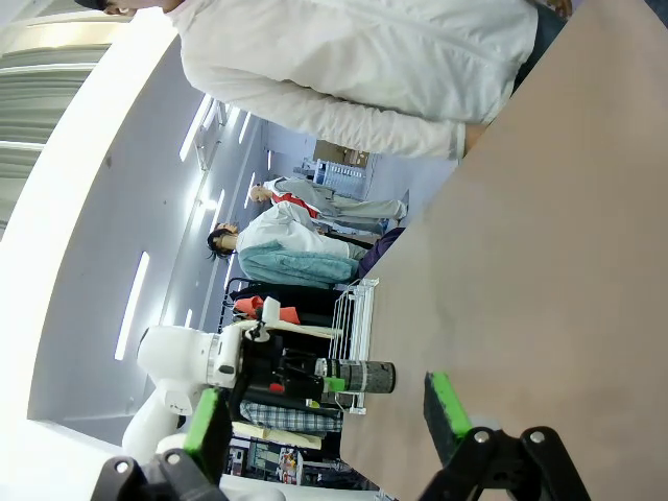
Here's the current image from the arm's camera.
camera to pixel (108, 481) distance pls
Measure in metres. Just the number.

0.076

